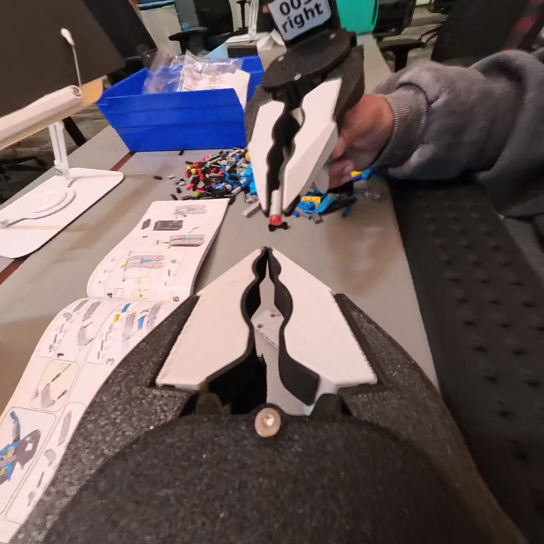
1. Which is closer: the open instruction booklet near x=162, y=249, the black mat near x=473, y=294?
the black mat
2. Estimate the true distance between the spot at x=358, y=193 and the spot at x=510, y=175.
16.5 cm
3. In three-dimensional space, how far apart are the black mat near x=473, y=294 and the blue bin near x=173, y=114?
52.0 cm
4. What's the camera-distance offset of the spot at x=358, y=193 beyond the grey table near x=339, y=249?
6.1 cm
